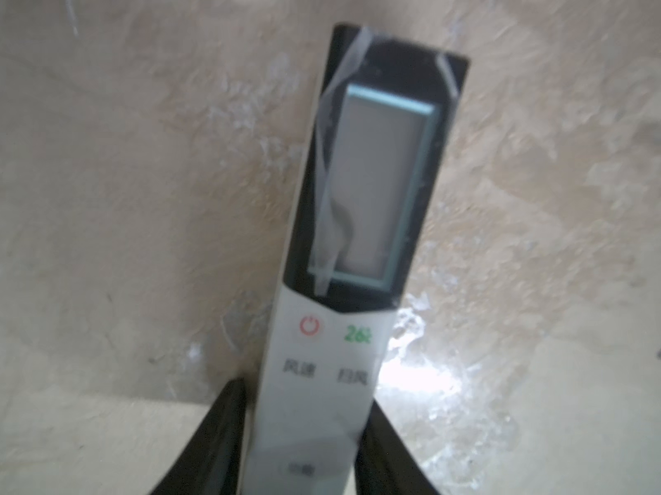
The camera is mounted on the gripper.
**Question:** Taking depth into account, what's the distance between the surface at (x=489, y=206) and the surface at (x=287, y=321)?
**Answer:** About 2.8 inches apart.

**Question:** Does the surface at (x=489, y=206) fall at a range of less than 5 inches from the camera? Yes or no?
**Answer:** yes

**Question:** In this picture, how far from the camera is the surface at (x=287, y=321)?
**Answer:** Looks like 2.4 inches.

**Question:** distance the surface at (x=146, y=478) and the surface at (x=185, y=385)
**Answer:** approx 1.6 inches

